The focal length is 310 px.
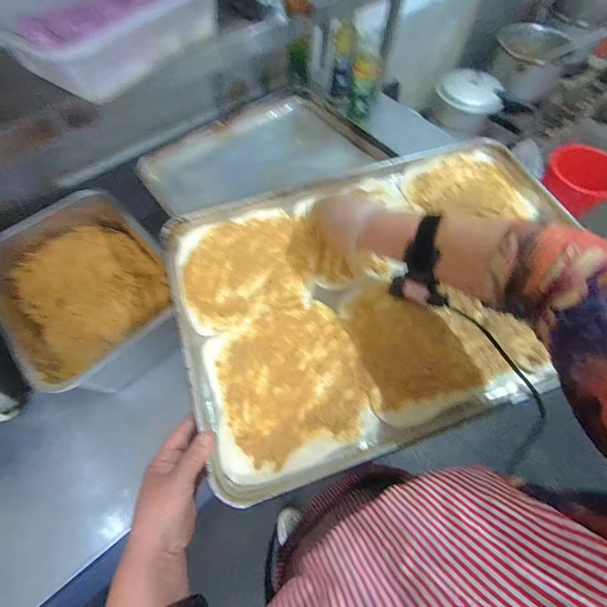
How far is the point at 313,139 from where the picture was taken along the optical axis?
0.628 metres

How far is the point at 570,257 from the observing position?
26.1 centimetres

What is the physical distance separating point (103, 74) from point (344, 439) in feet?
2.131

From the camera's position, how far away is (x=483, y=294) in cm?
32.0

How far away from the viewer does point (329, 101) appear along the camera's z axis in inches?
38.42

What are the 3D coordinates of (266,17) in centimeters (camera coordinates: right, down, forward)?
(-7.4, -56.7, 61.3)

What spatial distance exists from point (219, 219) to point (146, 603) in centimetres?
45.5

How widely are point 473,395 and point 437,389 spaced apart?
46 millimetres

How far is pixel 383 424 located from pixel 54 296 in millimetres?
613

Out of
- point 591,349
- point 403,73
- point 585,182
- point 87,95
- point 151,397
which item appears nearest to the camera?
point 591,349

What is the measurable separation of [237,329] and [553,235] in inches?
13.70

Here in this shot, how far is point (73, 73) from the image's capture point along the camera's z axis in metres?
0.461

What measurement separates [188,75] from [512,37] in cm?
168.0

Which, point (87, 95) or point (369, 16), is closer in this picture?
point (87, 95)

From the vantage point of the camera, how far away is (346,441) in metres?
0.371

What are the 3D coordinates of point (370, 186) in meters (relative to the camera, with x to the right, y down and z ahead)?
(0.113, -0.197, 0.533)

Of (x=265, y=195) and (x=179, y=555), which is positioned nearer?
(x=179, y=555)

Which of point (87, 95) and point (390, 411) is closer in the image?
point (390, 411)

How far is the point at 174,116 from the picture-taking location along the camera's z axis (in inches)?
33.89

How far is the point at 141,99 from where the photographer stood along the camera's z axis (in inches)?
30.93

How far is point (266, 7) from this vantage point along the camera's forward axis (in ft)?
1.966

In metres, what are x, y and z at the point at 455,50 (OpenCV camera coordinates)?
(0.710, -1.183, 1.477)

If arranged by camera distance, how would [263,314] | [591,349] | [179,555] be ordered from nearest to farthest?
[591,349], [179,555], [263,314]
